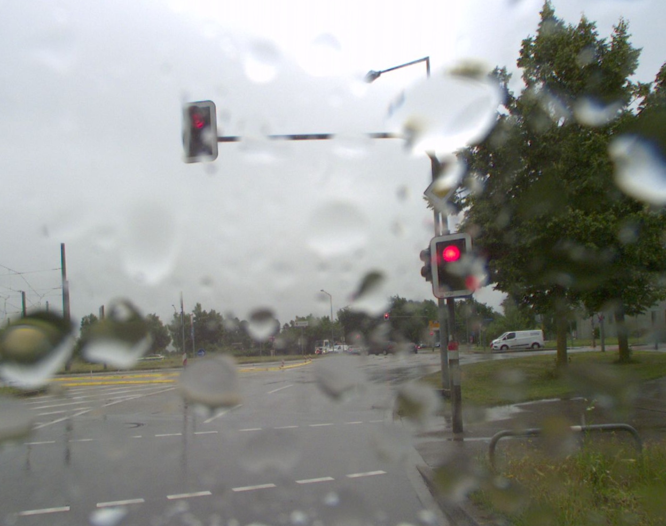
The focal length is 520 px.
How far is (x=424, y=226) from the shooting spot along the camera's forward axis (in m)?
9.23

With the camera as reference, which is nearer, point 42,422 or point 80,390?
point 42,422

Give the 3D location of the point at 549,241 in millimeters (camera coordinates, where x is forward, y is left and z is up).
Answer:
(15851, -5881, 457)

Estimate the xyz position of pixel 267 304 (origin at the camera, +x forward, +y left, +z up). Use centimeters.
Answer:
(4551, 606, -373)

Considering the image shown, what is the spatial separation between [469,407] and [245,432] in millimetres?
5185

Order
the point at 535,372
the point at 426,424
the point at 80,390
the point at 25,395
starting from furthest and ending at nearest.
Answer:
1. the point at 535,372
2. the point at 80,390
3. the point at 25,395
4. the point at 426,424

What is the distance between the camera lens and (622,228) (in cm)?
1576

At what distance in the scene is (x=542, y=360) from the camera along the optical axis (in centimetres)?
2848

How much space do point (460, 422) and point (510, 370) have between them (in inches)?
569

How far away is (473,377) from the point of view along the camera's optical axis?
1889 cm

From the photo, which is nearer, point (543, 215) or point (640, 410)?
point (640, 410)

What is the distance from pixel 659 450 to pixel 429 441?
308cm

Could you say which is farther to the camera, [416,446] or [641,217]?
[641,217]

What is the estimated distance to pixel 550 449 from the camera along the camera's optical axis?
5.42m

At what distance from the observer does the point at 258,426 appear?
9.13m

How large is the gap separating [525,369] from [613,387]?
8605 millimetres

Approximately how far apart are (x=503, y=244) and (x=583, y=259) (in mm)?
2596

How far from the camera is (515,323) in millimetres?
69653

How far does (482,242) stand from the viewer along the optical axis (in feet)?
55.3

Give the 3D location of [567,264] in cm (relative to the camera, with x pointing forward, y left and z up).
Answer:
(1801, -727, -20)

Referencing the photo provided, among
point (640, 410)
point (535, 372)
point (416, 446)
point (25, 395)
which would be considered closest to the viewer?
point (416, 446)

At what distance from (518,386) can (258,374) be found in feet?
42.2

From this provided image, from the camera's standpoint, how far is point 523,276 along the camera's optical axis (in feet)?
78.7
